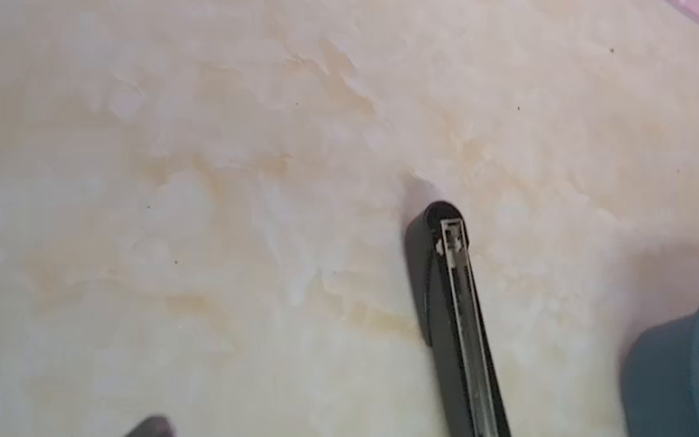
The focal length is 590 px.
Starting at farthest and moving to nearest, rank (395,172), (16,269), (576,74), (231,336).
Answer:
(576,74) → (395,172) → (231,336) → (16,269)

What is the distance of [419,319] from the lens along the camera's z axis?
0.320 meters

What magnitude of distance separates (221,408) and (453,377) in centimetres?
10.5

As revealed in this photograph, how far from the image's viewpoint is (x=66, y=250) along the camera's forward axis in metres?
0.271

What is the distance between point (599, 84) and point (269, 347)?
1.003ft

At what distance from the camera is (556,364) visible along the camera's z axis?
34.6 cm

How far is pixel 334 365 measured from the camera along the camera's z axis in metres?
0.300

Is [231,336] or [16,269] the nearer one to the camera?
[16,269]

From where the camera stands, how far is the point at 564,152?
15.45 inches

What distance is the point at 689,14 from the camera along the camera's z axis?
20.35 inches

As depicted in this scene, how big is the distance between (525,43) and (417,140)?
0.423ft

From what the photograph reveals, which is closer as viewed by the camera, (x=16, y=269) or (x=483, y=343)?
(x=16, y=269)

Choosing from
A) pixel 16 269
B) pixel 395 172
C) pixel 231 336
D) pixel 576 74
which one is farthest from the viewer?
pixel 576 74

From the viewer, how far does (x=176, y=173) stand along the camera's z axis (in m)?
0.294

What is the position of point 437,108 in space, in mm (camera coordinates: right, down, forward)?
(57, -66, 361)

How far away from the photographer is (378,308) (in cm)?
31.5

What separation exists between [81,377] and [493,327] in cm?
19.8

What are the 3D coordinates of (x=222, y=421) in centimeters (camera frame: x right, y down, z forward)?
(-4.9, 7.7, 27.7)

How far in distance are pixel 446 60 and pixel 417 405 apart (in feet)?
0.640

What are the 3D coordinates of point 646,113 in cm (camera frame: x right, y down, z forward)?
(24.2, -7.9, 43.8)

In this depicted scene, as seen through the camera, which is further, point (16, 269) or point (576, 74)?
point (576, 74)

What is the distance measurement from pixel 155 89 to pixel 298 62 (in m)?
0.075

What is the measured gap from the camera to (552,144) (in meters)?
0.391
